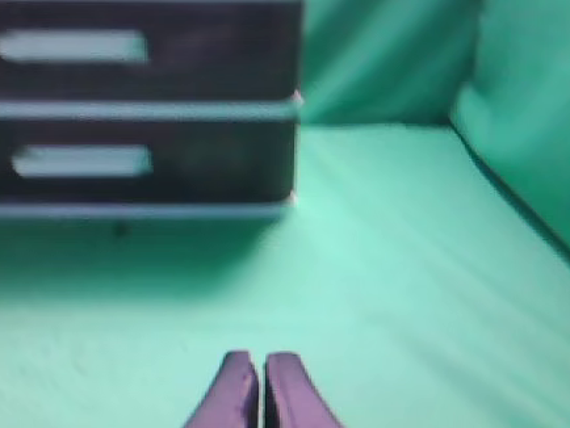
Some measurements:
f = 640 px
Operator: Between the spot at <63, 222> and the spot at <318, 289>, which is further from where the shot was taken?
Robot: spot at <63, 222>
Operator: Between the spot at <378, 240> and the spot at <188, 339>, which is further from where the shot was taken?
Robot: spot at <378, 240>
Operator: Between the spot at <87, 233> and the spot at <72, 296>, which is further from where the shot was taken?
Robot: spot at <87, 233>
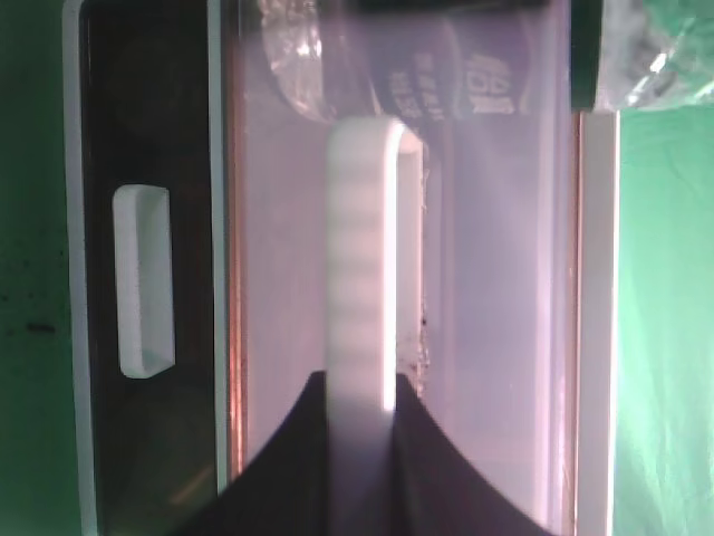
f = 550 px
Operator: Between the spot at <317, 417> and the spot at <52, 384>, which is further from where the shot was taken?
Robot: spot at <52, 384>
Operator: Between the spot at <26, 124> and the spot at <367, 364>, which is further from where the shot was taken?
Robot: spot at <26, 124>
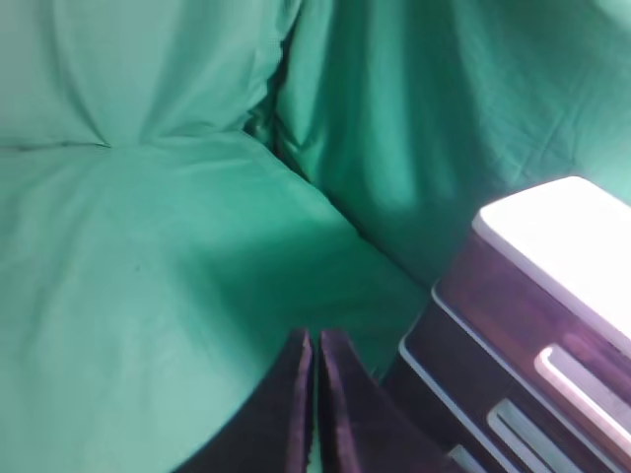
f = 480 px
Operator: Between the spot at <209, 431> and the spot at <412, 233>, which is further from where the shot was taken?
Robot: spot at <412, 233>
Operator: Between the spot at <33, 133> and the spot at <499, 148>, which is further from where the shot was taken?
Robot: spot at <33, 133>
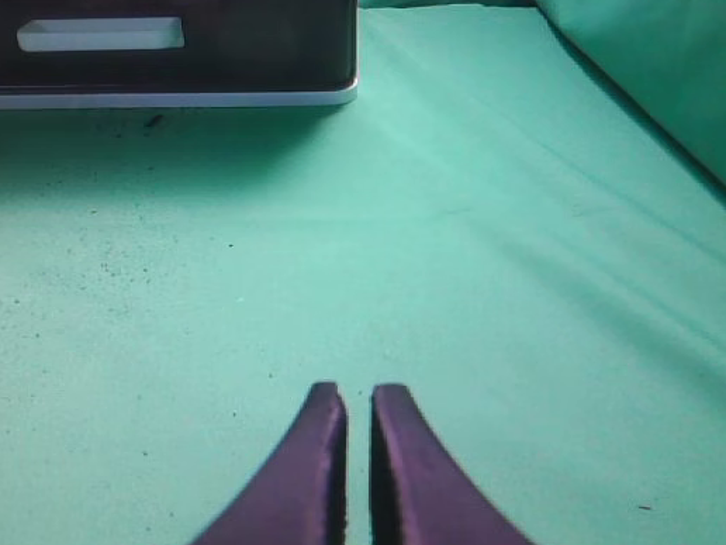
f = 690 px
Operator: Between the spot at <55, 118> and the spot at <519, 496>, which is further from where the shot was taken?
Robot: spot at <55, 118>
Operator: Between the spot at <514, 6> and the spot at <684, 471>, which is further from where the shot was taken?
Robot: spot at <514, 6>
